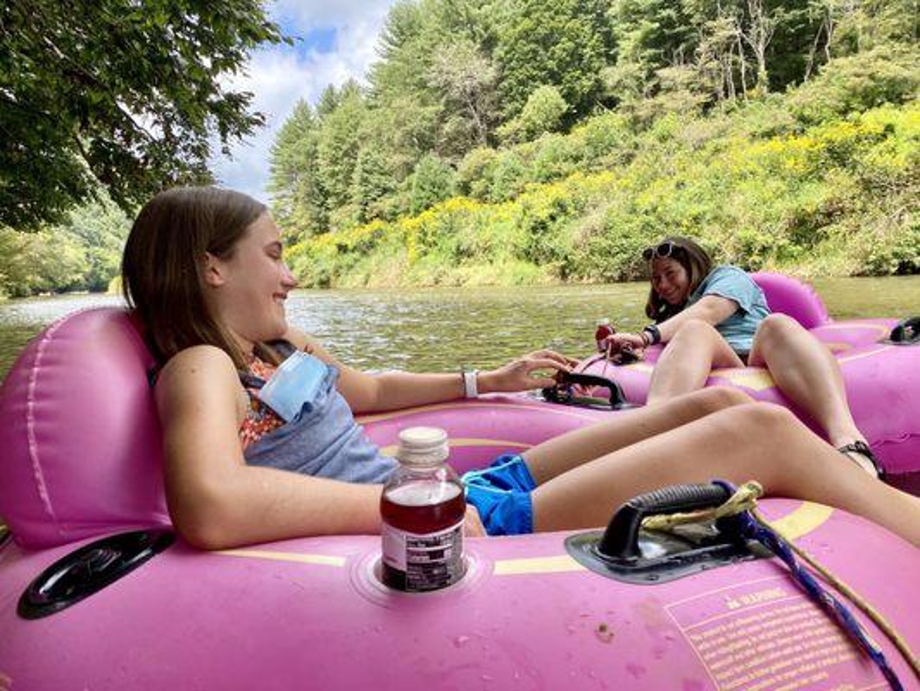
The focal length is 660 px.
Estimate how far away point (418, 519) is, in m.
0.840
